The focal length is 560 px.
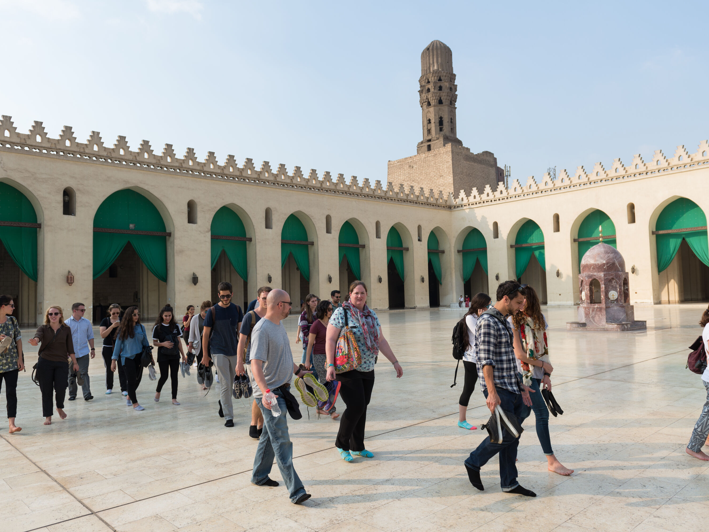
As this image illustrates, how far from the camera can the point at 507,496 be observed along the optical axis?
3.78 meters

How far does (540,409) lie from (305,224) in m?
25.5

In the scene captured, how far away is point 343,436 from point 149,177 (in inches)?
833

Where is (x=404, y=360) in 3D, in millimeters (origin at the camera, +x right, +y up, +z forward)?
(957, -1810, 10703)

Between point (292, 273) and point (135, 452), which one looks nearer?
point (135, 452)

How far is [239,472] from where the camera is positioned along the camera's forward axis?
4368 millimetres

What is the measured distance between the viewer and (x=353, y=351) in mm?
4637

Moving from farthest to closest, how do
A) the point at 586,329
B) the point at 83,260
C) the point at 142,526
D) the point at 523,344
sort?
the point at 83,260, the point at 586,329, the point at 523,344, the point at 142,526

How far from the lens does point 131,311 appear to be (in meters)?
7.02

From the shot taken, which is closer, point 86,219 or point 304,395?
point 304,395

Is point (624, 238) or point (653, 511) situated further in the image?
point (624, 238)

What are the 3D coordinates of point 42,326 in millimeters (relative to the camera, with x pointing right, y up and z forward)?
(-3498, -678, 6231)

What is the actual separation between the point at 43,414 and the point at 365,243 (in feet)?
83.2

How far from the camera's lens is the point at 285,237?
28099 millimetres

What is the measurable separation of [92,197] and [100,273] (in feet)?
9.96

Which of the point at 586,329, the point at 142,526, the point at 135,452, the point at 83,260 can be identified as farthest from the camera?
the point at 83,260

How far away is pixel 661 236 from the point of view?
27.4 m

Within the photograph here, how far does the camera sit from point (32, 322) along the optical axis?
72.8 feet

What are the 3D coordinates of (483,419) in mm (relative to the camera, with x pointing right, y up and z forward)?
(1355, -1618, 5893)

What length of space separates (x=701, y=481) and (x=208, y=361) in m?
4.76

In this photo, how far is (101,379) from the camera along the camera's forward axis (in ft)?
30.7

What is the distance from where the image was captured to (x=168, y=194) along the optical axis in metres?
23.8

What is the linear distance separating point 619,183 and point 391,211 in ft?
39.0
